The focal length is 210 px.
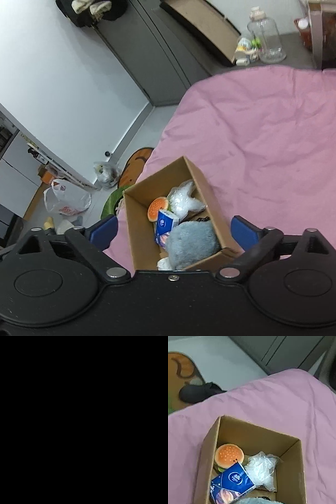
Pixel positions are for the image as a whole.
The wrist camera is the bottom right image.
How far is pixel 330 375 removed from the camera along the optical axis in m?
0.82

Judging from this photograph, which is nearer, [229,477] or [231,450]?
[229,477]

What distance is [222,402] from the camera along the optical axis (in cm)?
45.5

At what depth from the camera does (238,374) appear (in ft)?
4.33

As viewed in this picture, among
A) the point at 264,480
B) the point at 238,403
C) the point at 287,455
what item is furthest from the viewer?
the point at 238,403

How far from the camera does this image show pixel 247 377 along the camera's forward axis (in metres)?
1.34

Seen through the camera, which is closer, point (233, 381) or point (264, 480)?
point (264, 480)

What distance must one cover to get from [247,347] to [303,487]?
1380 mm

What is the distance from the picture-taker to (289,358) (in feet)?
4.33

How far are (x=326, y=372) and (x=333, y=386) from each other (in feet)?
0.24

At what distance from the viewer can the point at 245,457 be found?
380 millimetres

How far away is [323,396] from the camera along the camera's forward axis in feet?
2.10

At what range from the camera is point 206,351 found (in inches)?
52.86

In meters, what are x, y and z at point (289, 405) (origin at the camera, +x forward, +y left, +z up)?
(0.545, -0.099, 0.041)

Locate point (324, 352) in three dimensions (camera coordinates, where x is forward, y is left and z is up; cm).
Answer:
(114.1, -42.4, 42.8)

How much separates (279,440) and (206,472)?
14.5cm

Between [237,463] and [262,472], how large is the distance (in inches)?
1.87
